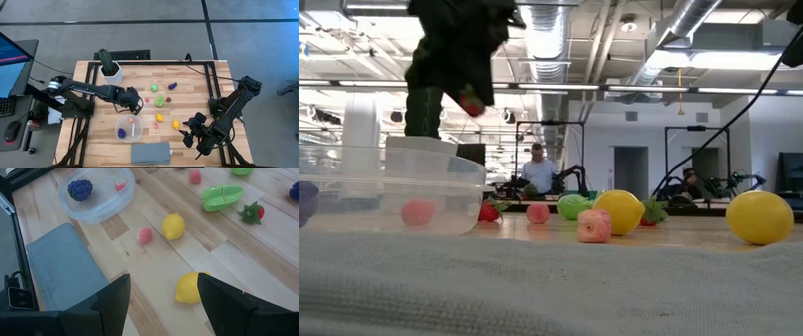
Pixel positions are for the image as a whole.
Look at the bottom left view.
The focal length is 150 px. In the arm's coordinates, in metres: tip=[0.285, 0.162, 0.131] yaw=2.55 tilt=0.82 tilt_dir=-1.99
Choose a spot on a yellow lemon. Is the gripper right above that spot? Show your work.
Yellow lemon: at (190, 286)
Spot straight below the gripper: (174, 304)
Error right in the image ≈ 0.025 m
Error up in the image ≈ 0.019 m
Image right, in the arm's axes = (cos(yaw), sin(yaw)) = (cos(2.55), sin(2.55)) = (-0.830, 0.558)
Image up, in the arm's axes = (-sin(yaw), cos(yaw)) = (-0.558, -0.830)
Move = error right × image right + error up × image up = 0.025 × (-0.830, 0.558) + 0.019 × (-0.558, -0.830) = (-0.031, -0.002) m
New position = tip + move = (0.285, 0.162) + (-0.031, -0.002) = (0.254, 0.160) m
Distance to move = √((-0.031)² + (-0.002)²) = 0.031 m
Lined up (within 0.02 m)? 0.031 ≥ 0.02, so no
